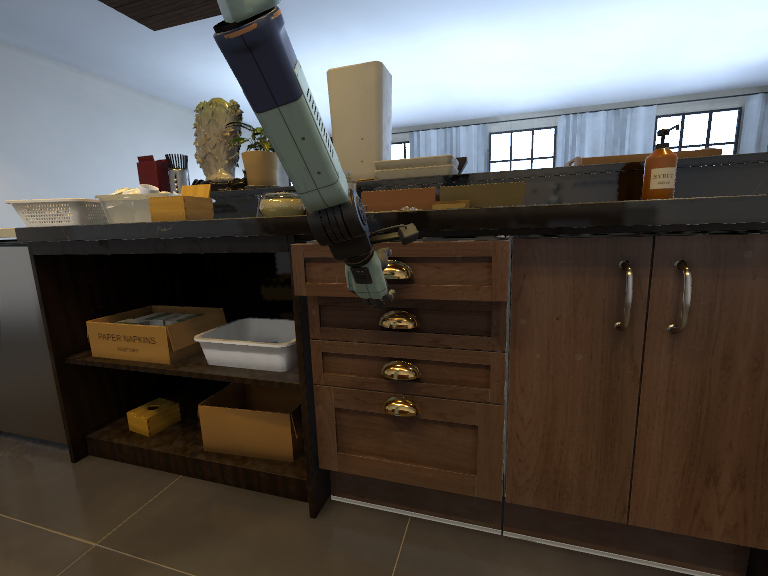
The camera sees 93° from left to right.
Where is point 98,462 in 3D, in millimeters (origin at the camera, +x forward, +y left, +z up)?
(1349, 1056, -645)

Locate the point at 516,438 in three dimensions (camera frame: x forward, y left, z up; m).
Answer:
(0.856, -0.311, -0.353)

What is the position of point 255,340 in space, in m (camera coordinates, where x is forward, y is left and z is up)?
(1.383, 0.487, -0.199)

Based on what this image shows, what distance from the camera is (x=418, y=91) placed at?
527.3 centimetres

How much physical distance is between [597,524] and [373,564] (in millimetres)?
563

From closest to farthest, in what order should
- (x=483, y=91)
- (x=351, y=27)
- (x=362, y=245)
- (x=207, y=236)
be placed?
(x=362, y=245) → (x=207, y=236) → (x=351, y=27) → (x=483, y=91)

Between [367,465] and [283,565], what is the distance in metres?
0.306

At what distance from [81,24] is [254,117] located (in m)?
3.038

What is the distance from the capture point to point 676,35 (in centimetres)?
387.7

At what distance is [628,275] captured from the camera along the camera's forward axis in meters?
0.696

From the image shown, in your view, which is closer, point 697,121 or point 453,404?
point 453,404

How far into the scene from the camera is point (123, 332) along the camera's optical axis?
1235mm

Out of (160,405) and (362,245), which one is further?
(160,405)

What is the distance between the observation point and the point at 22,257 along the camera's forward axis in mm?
1276

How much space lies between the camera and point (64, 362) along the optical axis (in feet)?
4.289

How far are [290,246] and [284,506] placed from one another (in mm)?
792

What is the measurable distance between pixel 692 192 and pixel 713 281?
0.738m

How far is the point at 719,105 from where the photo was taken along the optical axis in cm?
571.2

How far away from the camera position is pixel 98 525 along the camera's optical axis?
105.9 cm

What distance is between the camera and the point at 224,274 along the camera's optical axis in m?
1.846

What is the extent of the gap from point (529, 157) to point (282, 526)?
699.4 centimetres

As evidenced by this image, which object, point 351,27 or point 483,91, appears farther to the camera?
point 483,91

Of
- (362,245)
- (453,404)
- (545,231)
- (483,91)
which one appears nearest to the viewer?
(362,245)
